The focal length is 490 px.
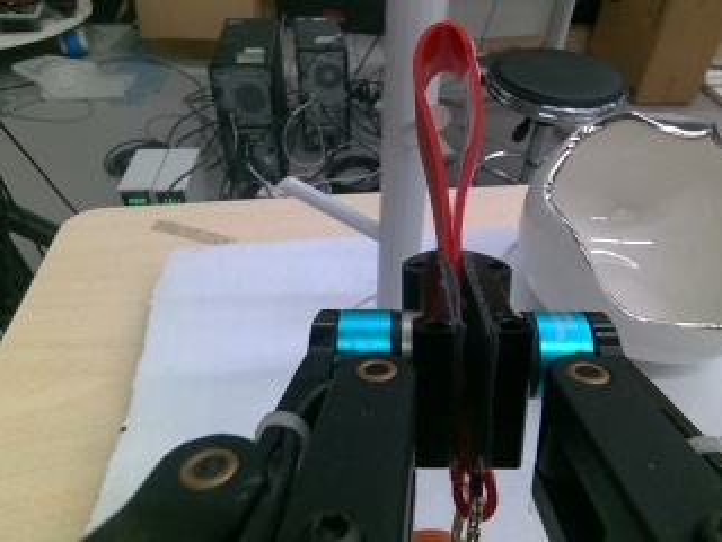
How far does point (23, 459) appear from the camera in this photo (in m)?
0.249

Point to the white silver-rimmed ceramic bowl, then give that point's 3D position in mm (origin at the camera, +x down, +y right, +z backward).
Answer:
(671, 256), at (-9, 182, -271)

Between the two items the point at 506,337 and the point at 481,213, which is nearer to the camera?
the point at 506,337

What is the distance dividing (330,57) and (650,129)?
141.4 cm

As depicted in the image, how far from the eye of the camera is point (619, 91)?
1.020 metres

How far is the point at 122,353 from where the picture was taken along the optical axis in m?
0.294

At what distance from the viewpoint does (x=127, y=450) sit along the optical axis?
235mm

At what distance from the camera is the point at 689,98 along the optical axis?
2.037m

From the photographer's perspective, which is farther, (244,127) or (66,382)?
(244,127)

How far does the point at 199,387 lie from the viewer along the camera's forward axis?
261mm

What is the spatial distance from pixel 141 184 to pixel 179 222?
0.974 meters

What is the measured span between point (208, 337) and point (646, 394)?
255 mm

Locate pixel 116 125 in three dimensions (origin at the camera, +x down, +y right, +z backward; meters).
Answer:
(-0.536, -0.895, -1.881)

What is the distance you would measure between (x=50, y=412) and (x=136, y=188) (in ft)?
3.563

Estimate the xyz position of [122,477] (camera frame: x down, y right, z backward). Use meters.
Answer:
(0.092, -0.105, -0.226)

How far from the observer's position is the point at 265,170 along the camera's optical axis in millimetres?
1541

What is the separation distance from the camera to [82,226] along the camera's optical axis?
0.381m

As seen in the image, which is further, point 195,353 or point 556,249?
point 195,353
